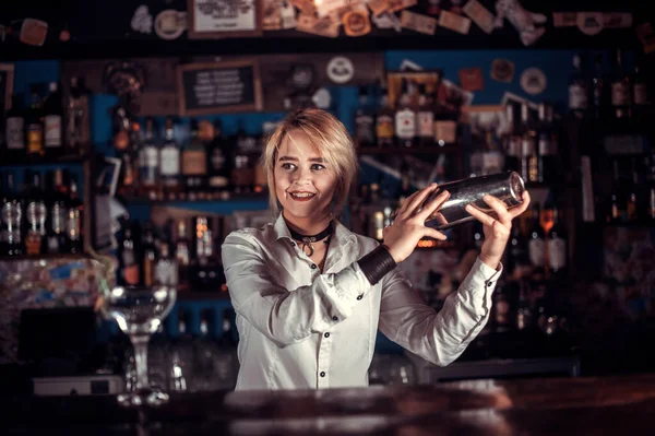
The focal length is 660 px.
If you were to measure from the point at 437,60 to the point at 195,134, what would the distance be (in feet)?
5.04

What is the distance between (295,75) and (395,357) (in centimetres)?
175

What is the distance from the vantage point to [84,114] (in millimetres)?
3975

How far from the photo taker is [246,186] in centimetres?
374

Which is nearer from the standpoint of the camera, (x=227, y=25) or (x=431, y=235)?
(x=431, y=235)

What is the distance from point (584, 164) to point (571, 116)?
288 mm

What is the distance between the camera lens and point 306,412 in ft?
3.69

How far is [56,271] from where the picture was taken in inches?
157

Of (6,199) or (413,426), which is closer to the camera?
(413,426)

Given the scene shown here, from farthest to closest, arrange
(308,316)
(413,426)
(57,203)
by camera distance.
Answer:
(57,203) → (308,316) → (413,426)

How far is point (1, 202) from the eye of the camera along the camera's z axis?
12.6 feet

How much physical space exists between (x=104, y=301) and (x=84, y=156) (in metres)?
2.64

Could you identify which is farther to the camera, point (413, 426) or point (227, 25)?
point (227, 25)

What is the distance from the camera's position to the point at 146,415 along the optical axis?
1.13 metres

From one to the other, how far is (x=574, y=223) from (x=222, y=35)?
228cm

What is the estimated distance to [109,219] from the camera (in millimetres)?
3953

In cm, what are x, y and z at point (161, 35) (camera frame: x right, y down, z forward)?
(-95, -104, 379)

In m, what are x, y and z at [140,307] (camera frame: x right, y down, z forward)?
(-0.34, 0.16, 1.21)

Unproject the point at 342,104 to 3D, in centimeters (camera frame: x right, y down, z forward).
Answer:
(9, -69, 405)

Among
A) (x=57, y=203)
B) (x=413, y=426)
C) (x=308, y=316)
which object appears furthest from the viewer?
(x=57, y=203)

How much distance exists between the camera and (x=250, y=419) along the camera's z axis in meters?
1.09

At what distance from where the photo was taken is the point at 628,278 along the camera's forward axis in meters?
4.05

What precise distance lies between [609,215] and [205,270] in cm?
237
